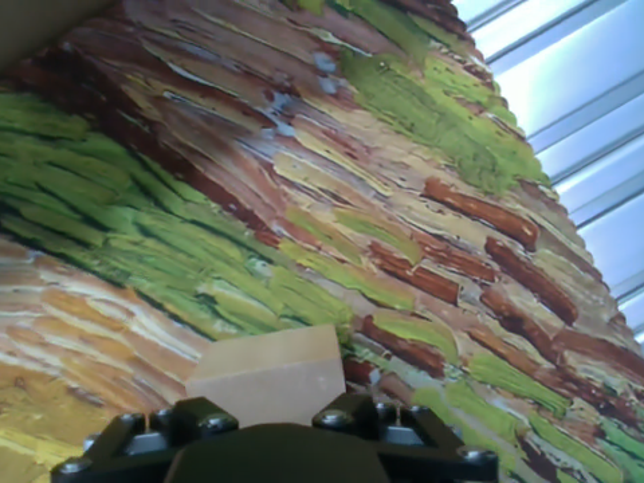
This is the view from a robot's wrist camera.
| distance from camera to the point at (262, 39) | 0.276 m. |
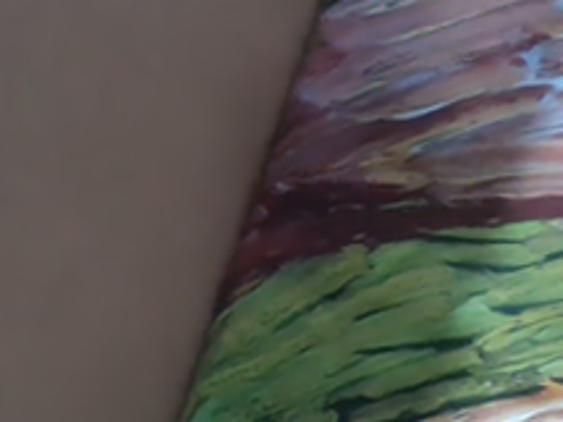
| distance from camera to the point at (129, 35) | 0.344 m. |
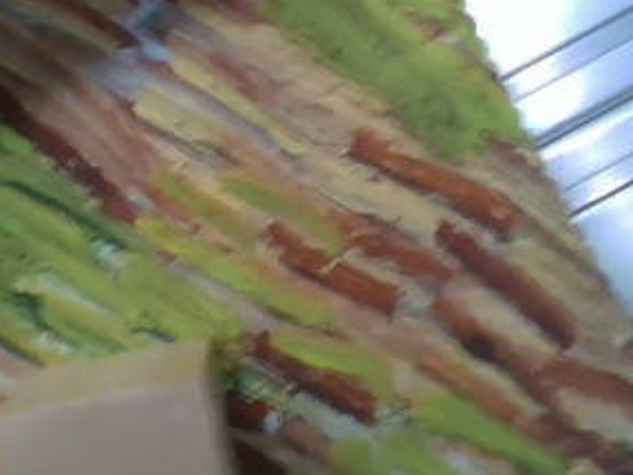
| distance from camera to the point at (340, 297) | 0.318 m. |
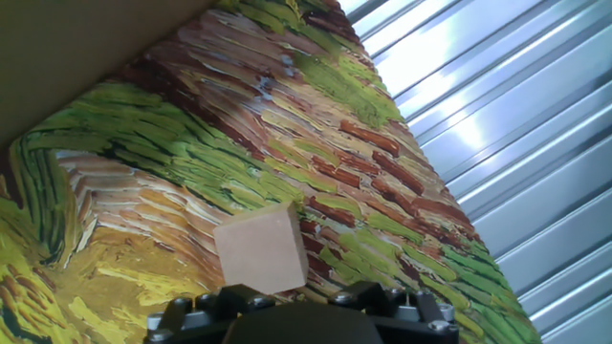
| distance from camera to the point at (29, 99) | 0.361 m. |
